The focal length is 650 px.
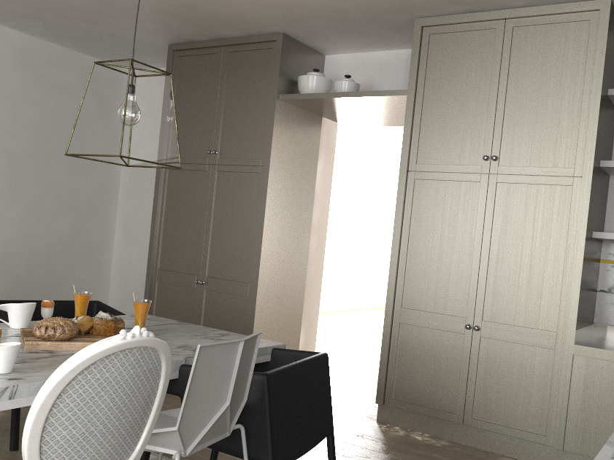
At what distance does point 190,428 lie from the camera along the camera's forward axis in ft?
5.88

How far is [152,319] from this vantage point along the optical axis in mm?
3091

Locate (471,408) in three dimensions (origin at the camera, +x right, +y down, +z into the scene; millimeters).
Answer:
(894, 969, 3475)

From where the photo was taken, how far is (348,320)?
27.6 feet

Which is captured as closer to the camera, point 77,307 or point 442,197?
point 77,307

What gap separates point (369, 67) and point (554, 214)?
5.96ft

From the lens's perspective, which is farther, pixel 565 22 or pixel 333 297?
pixel 333 297

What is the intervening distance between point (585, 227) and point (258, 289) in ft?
6.78

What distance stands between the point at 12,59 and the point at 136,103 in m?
3.02

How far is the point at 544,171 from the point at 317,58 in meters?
1.98

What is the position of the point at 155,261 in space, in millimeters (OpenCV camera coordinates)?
(-1129, 235, 4845)

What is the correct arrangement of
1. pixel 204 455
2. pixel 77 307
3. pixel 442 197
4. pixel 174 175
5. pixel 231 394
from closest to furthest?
pixel 231 394 < pixel 77 307 < pixel 204 455 < pixel 442 197 < pixel 174 175

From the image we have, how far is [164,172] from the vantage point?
4847 mm

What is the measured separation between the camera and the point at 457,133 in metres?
3.63

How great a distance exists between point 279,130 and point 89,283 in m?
2.45

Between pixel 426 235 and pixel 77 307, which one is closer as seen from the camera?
pixel 77 307

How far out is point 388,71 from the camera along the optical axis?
14.6 ft

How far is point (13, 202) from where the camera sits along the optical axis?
5026 mm

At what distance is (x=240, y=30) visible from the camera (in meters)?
4.36

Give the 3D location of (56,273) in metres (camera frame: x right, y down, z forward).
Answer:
(-2.08, 0.36, 5.39)

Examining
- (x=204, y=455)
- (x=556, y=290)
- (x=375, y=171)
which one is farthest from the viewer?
(x=375, y=171)

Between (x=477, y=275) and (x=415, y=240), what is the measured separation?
0.42 m

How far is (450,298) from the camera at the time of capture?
359 centimetres
